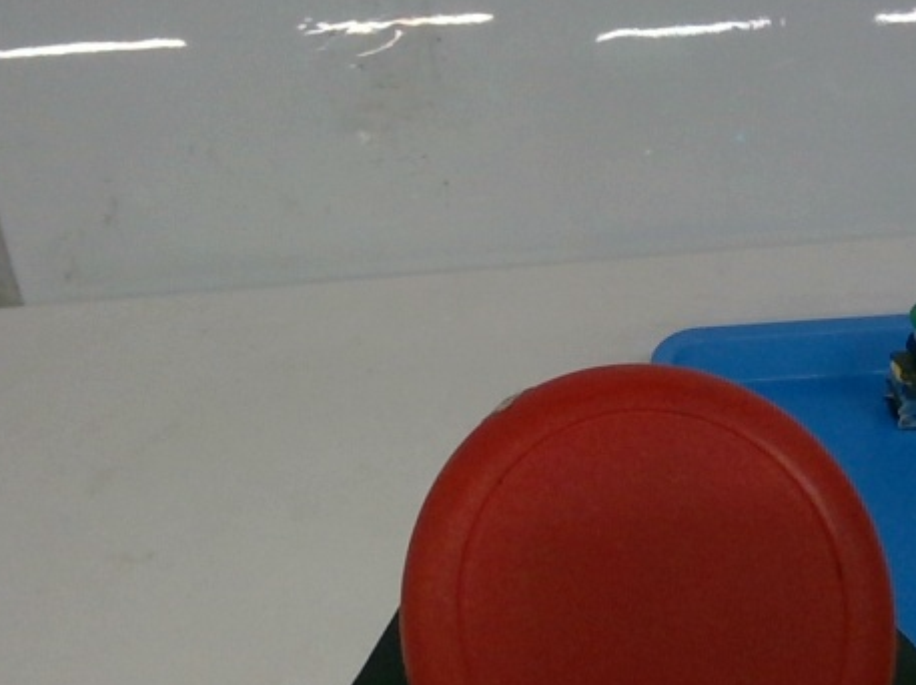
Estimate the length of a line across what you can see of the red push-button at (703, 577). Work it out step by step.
True size ≈ 3.9 cm
Opposite edges: (403, 577), (888, 577)
Size in pixels = 888 − 403 = 485 px
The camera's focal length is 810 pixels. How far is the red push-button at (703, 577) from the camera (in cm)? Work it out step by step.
Depth = focal length × true size ÷ size in pixels = 810 × 3.9 ÷ 485 = 6.5 cm
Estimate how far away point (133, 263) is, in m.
0.646
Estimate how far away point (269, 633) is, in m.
0.408
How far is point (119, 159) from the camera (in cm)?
61.2
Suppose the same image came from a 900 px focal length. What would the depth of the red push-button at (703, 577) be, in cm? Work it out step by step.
Depth = focal length × true size ÷ size in pixels = 900 × 3.9 ÷ 485 = 7.2 cm
